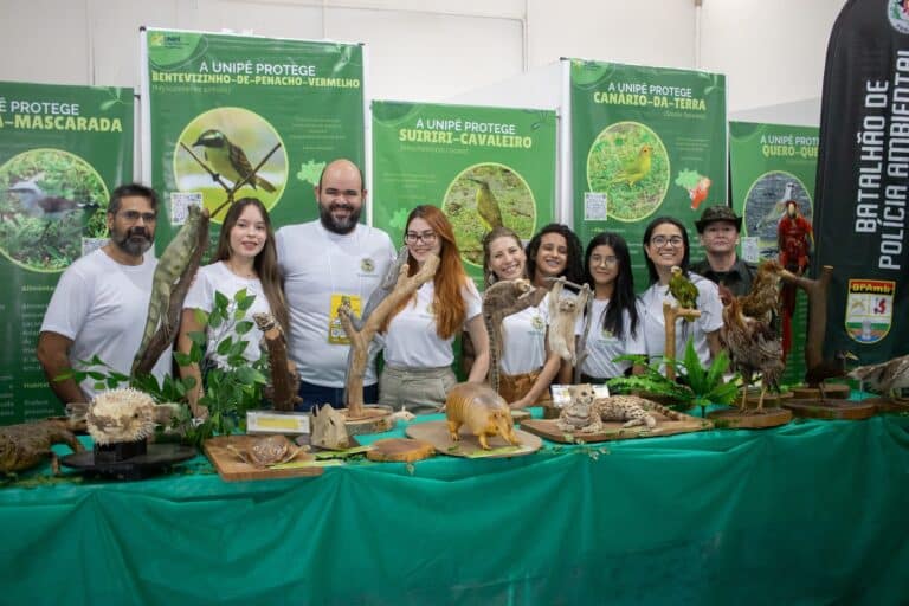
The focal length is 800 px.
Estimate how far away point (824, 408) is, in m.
2.734
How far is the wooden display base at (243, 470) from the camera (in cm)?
203.3
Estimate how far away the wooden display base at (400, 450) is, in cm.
220.7
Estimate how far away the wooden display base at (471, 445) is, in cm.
231.4
